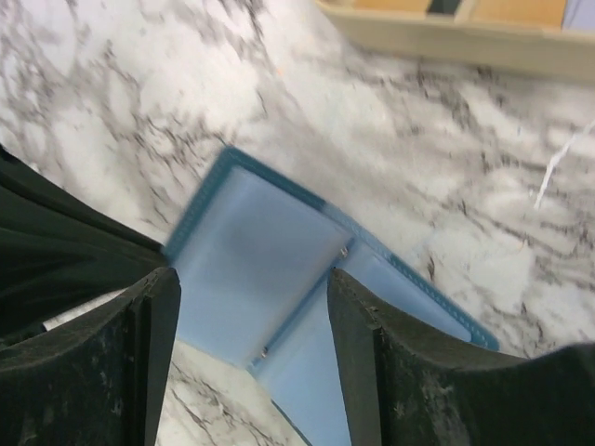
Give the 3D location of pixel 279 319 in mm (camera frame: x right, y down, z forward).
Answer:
(-10, 49, 205)

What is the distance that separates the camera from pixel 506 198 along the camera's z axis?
0.572 ft

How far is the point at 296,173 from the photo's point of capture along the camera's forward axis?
0.718 ft

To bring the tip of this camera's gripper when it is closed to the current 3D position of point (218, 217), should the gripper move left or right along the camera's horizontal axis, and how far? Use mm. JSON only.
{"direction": "left", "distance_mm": 19}

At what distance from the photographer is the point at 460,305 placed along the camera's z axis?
180 millimetres

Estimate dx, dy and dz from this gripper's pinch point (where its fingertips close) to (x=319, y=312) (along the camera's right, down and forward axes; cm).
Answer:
(2.8, 2.5, 5.6)

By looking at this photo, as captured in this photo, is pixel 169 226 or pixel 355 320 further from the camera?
pixel 169 226

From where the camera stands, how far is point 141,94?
0.904ft

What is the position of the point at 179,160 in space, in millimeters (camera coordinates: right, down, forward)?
(-77, -41, 257)

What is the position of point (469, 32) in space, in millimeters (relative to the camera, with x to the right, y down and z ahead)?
(62, -69, 151)

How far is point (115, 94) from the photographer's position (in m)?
0.288

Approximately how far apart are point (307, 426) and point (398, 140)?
0.149 metres

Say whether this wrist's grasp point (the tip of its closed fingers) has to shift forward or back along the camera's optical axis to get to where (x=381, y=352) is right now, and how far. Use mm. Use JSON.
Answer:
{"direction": "back", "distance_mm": 69}

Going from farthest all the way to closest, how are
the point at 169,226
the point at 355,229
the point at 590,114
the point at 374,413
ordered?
the point at 169,226 > the point at 355,229 > the point at 590,114 > the point at 374,413

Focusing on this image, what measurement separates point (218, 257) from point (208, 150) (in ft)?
0.283

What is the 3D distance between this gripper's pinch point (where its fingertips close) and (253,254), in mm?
41

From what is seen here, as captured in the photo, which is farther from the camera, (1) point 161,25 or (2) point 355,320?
(1) point 161,25

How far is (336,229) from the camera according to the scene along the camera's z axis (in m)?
0.189

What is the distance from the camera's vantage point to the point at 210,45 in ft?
0.817

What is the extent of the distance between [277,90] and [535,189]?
0.443 feet

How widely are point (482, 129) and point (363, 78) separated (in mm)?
62

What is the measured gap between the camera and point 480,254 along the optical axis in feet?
0.584

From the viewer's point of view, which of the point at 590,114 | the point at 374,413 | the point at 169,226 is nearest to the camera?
the point at 374,413

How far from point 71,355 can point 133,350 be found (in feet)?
0.093

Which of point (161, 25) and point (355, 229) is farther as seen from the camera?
point (161, 25)

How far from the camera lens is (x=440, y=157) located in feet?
0.612

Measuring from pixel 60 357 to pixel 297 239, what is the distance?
0.422ft
